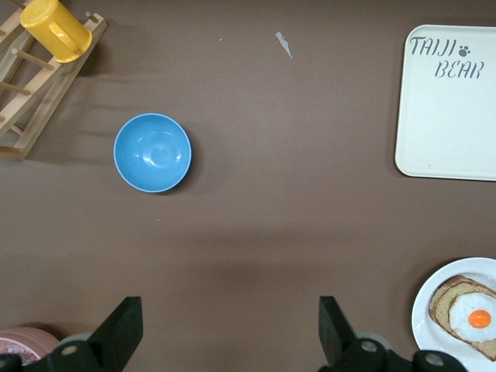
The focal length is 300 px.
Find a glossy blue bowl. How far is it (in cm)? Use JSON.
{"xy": [152, 146], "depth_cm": 55.0}
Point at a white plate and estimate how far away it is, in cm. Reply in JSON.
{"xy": [446, 128], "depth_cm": 53.4}
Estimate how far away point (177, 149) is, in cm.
54.7
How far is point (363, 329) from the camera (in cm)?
56.5
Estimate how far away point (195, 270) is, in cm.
57.0
